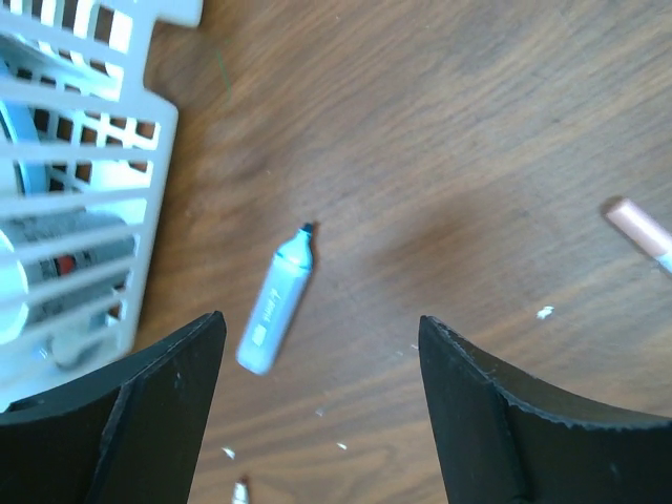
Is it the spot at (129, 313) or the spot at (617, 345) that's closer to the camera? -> The spot at (617, 345)
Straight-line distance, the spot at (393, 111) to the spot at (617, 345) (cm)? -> 16.9 centimeters
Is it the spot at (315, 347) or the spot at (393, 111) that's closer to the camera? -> The spot at (393, 111)
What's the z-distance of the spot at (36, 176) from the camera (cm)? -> 24.8 centimeters
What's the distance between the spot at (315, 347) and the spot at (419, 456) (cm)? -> 9.3 centimeters
